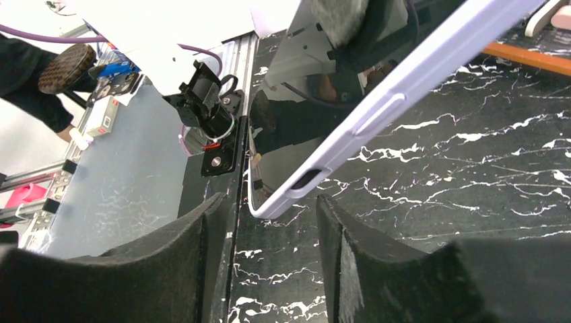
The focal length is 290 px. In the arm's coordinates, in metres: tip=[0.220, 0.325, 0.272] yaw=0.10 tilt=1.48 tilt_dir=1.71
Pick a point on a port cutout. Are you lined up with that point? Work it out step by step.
Port cutout: at (306, 178)
Going straight down, the gripper lands at: (270, 198)
Offset right in the picture ≈ 0.031 m
Offset up in the picture ≈ -0.016 m (as if seen from straight overhead; perspective puts the point's pixel above the landing spot)
Picture right, in the arm's axes = (cos(yaw), sin(yaw)) = (cos(0.10), sin(0.10)) = (0.995, 0.100)
Picture up, in the arm's axes = (-sin(yaw), cos(yaw)) = (-0.100, 0.995)
Move = offset right × picture right + offset up × picture up = 0.031 × (0.995, 0.100) + (-0.016) × (-0.100, 0.995) = (0.032, -0.013) m
New position = tip + move = (0.220, 0.325) + (0.032, -0.013) = (0.252, 0.312) m
Distance to move = √(0.032² + (-0.013)²) = 0.035 m
Lined up (within 0.02 m)? 0.035 ≥ 0.02, so no
